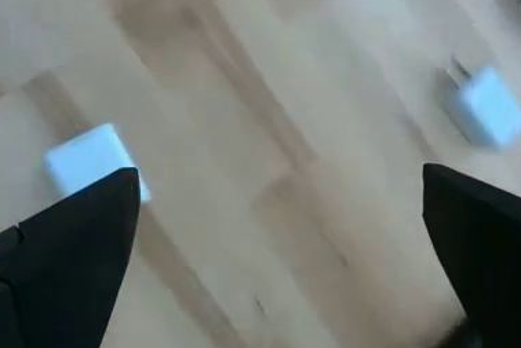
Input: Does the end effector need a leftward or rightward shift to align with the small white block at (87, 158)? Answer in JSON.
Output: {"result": "left"}
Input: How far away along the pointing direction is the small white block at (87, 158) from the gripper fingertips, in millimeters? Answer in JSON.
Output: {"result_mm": 104}
